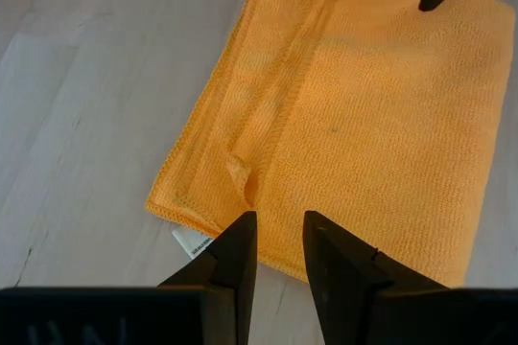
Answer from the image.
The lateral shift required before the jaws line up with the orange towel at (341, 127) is four centimetres to the right.
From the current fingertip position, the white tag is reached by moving four centimetres to the left, four centimetres down and five centimetres forward.
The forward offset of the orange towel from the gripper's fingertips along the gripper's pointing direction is nine centimetres.
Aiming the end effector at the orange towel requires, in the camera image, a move up.
